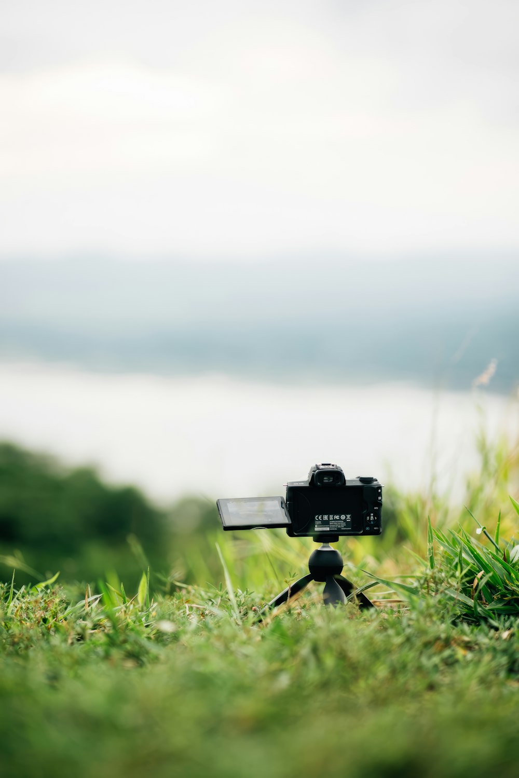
### Ignore everything else; how wide is the tripod located at 322,572?
Approx. 0.11m.

### Looking at this photo, what's the depth of the black camera located at 313,506?
Approx. 1.24m.

### how long is the black camera located at 313,506 actually, not in the image
Approx. 0.20m.

### Need to know how long the camera screen located at 253,513 is before moving on.
Approx. 0.08m.

